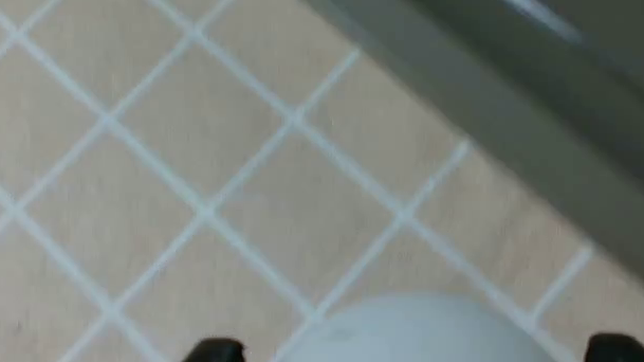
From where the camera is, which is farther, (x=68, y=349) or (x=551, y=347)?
(x=68, y=349)

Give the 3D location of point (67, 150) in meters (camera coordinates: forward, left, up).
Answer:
(0.318, 0.083, 0.010)

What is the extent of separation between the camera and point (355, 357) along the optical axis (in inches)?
4.08

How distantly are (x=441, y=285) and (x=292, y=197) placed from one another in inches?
2.12

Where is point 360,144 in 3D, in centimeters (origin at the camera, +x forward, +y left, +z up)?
(29.7, -1.2, 1.1)

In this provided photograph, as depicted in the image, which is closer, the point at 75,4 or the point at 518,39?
the point at 518,39

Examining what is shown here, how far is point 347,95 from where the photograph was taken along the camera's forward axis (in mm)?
304

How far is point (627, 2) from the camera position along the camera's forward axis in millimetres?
287

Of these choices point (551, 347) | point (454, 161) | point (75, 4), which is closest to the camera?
point (551, 347)

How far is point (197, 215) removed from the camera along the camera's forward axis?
0.987ft

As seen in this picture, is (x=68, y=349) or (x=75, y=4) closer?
(x=68, y=349)

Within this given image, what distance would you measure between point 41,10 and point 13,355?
0.390 ft

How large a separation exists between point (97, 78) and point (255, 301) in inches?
3.80

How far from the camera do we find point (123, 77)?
1.060 feet

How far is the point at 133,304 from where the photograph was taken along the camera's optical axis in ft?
0.969

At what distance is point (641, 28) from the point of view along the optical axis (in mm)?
283

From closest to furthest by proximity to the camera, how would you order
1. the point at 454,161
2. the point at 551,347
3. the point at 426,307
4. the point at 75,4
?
the point at 426,307
the point at 551,347
the point at 454,161
the point at 75,4

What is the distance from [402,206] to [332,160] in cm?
2.7

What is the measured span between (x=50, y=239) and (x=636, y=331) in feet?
0.589

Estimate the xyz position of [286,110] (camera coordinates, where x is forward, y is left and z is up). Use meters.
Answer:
(0.306, 0.011, 0.022)

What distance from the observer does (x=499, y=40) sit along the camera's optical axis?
29.3 cm

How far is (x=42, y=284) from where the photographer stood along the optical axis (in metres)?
0.304

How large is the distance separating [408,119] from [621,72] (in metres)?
0.066
